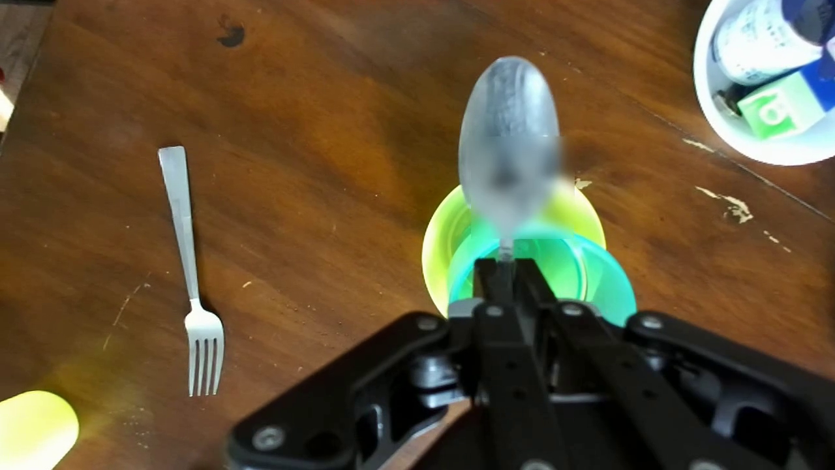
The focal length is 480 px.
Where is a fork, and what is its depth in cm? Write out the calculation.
Position in the image: (184, 228)
Opposite edges: (178, 146), (210, 395)
Span in the image = √((210 - 178)² + (395 - 146)²) = 251 px
True span ≈ 19.3 cm
Depth = focal length · true span / span in the image = 480 · 19.3 / 251 = 36.9 cm
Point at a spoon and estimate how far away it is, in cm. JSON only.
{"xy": [509, 124], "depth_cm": 16.5}
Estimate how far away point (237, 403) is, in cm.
38.0
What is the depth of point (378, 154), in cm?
34.8
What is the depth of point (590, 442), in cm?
8.5
